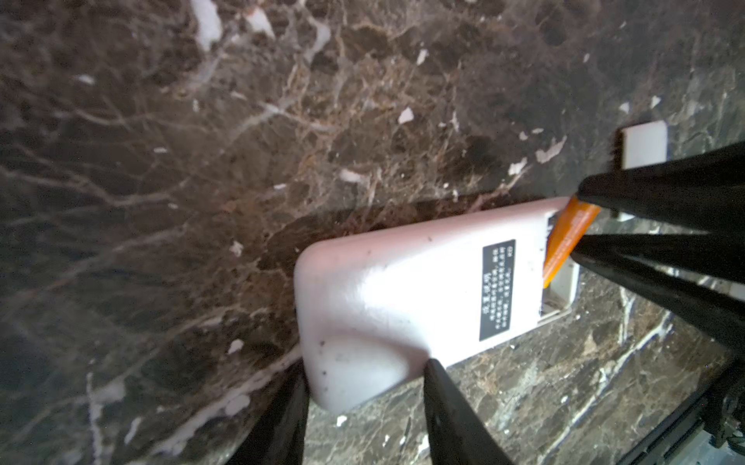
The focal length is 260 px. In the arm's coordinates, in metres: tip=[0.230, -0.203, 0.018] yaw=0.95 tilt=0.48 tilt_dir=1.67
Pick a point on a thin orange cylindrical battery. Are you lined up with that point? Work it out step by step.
Thin orange cylindrical battery: at (578, 215)
Going straight down, the gripper lands at: (362, 375)
Gap right in the image ≈ 0.087 m
Gap up in the image ≈ 0.052 m
Image right, in the arm's axes = (cos(yaw), sin(yaw)) = (cos(0.95), sin(0.95)) = (0.582, 0.813)
Image up, in the arm's axes = (-sin(yaw), cos(yaw)) = (-0.813, 0.582)
Move = gap right × image right + gap up × image up = 0.087 × (0.582, 0.813) + 0.052 × (-0.813, 0.582) = (0.008, 0.101) m
Target = tip + move = (0.230, -0.203) + (0.008, 0.101) = (0.238, -0.102) m
Distance to move = √(0.008² + 0.101²) = 0.101 m
Lined up (within 0.02 m)? 0.101 ≥ 0.02, so no
